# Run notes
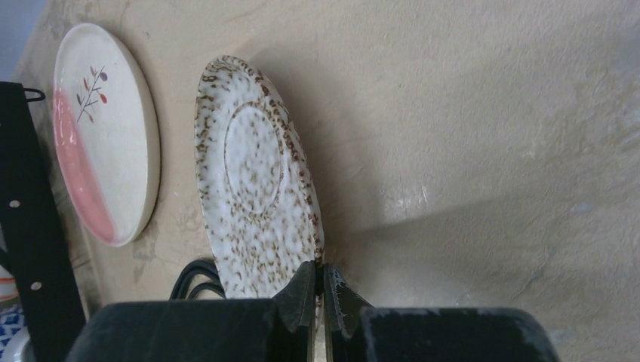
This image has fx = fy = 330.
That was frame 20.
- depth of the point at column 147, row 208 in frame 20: 11.0 inches
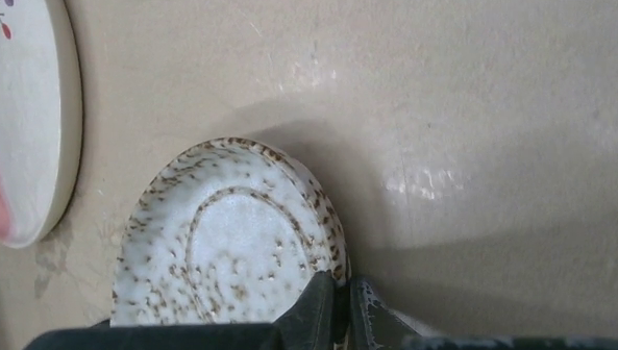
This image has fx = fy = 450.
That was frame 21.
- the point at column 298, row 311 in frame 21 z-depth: 4.0 inches
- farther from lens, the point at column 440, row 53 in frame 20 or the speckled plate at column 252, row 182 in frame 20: The speckled plate at column 252, row 182 in frame 20
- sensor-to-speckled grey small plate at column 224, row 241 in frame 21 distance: 7.1 inches
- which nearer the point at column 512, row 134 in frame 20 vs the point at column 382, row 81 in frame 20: The point at column 512, row 134 in frame 20
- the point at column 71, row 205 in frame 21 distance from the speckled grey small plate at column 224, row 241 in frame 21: 6.1 inches
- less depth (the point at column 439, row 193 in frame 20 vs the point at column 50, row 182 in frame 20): The point at column 439, row 193 in frame 20
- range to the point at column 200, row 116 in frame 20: 8.1 inches
